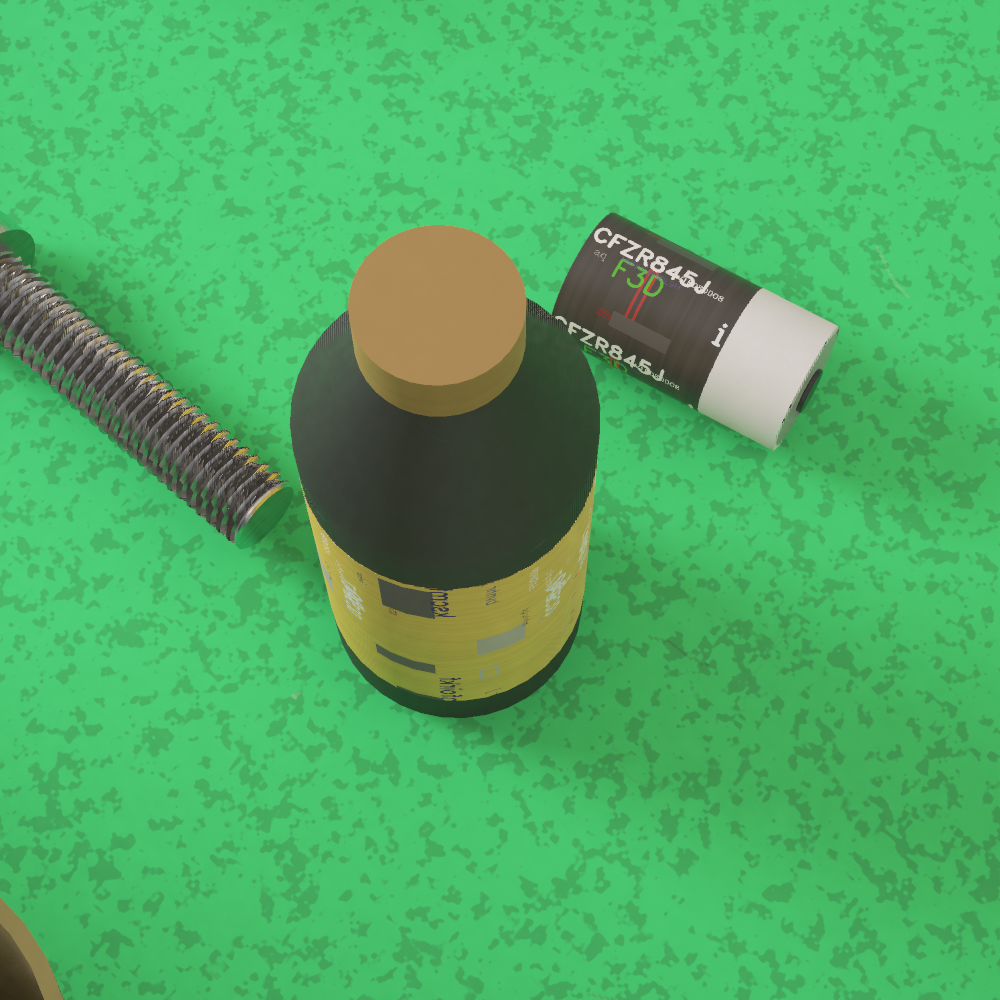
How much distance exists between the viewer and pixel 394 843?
48.2 centimetres

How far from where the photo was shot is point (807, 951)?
1.551ft

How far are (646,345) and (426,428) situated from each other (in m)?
0.137

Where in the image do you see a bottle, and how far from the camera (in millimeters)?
(449, 474), 378 millimeters

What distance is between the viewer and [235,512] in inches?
19.19

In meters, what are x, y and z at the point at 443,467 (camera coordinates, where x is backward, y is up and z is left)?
(-0.377, 0.006, 0.010)

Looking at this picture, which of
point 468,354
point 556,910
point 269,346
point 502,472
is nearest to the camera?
point 468,354

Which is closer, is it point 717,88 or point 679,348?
point 679,348

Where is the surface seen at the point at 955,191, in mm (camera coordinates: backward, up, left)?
(-541, 78, -116)

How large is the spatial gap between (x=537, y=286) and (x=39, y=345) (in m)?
0.123

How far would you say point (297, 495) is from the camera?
51.2 centimetres

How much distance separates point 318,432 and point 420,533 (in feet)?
0.087

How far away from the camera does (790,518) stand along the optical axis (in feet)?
1.672

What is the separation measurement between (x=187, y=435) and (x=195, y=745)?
71 millimetres

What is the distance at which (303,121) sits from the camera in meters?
0.550

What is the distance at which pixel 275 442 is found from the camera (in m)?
0.517

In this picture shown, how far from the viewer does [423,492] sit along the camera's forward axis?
0.381 meters

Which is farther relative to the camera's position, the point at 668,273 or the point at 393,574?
the point at 668,273
